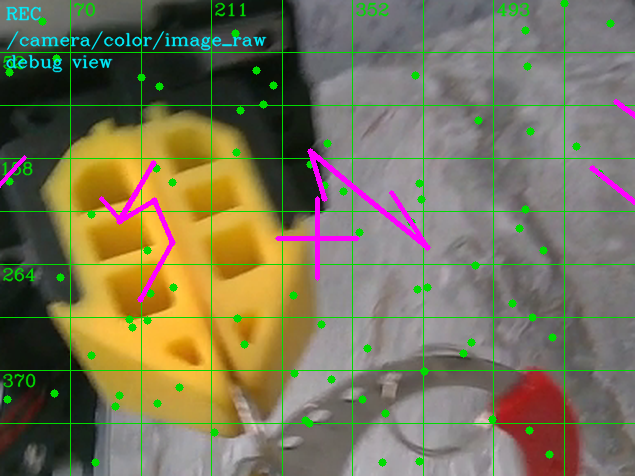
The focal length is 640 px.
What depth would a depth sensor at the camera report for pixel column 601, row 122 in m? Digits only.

0.503

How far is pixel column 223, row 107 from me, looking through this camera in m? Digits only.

0.144

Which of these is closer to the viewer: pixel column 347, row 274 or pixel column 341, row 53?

pixel column 347, row 274

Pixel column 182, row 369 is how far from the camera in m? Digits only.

0.118

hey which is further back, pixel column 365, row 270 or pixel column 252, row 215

pixel column 365, row 270

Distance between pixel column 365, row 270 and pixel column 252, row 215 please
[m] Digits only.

0.346

